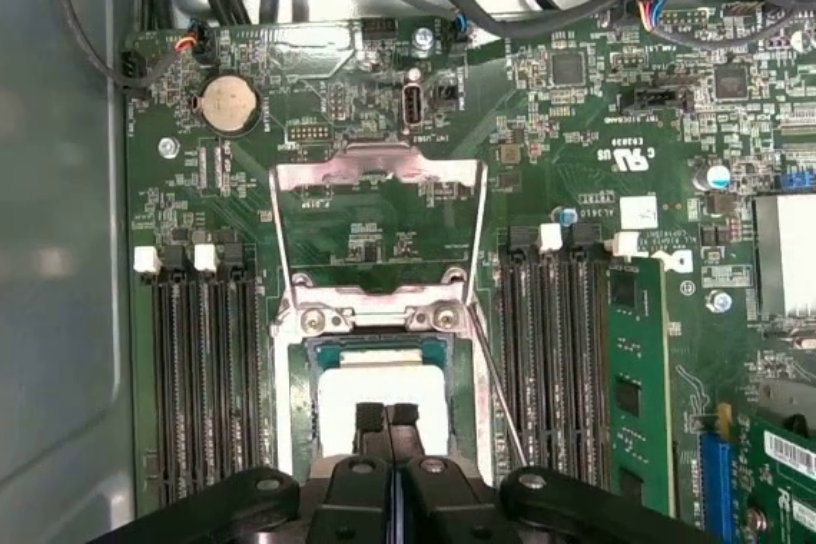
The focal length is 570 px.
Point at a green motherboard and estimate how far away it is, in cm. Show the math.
Pixel: (556, 186)
Endpoints: (135, 271), (760, 271)
Size in pixels = 760 - 135 = 625 px
Actual size ≈ 21.8 cm
Depth = focal length * actual size / size in pixels = 570 * 21.8 / 625 = 19.9 cm
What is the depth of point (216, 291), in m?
0.202
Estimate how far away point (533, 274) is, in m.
0.199
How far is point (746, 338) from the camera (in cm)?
19.9
